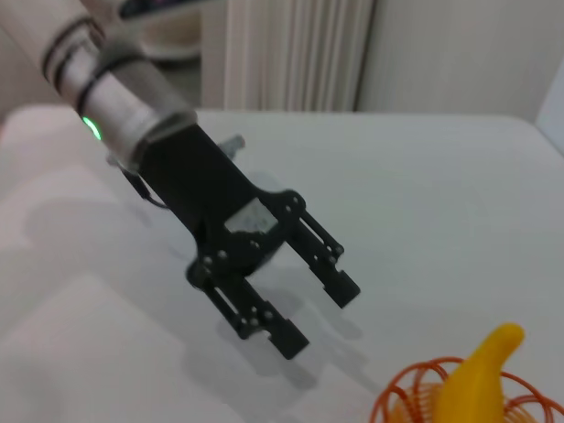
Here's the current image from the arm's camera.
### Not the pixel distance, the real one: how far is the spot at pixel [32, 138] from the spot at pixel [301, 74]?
147.2 cm

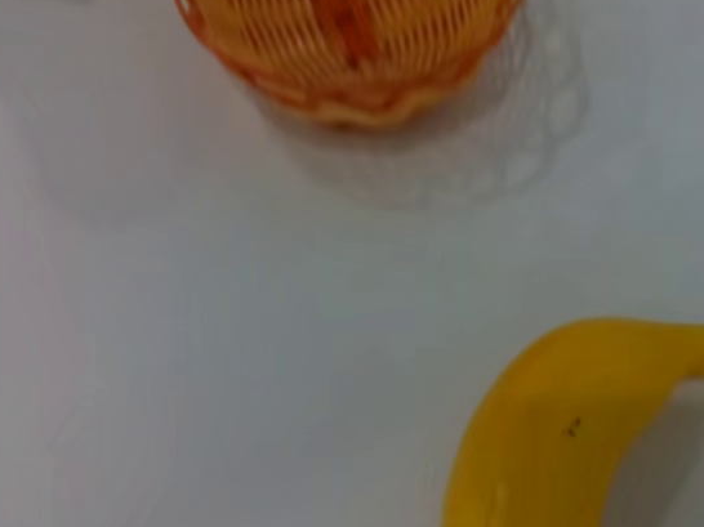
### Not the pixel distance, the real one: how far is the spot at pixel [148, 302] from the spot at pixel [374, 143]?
9.9 cm

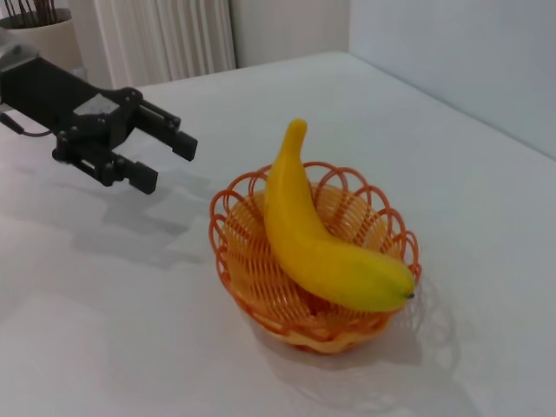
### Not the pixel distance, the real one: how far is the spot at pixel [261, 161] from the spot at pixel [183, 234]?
13.5 cm

